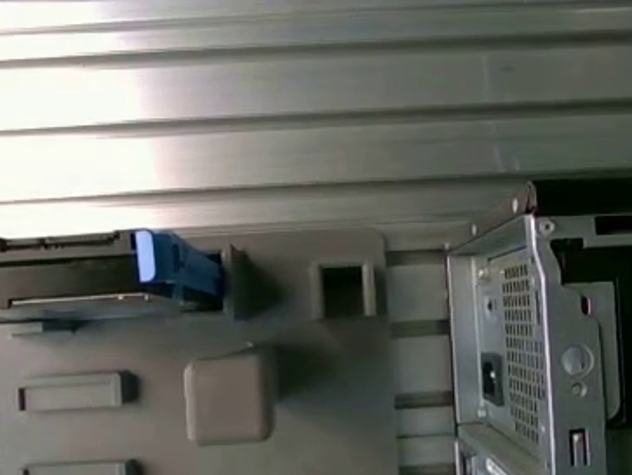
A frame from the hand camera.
the disk at (54, 268)/the point at (481, 376) closer to camera	the disk at (54, 268)
the point at (504, 319)/the point at (35, 66) farther from lens	the point at (35, 66)
farther one between the point at (524, 446) and the point at (404, 6)	the point at (404, 6)
lens-to-point at (253, 461) distance	36.7 centimetres
line length the point at (404, 6) to the disk at (54, 268)	26.0 centimetres
depth at the point at (289, 181)	39.1 centimetres
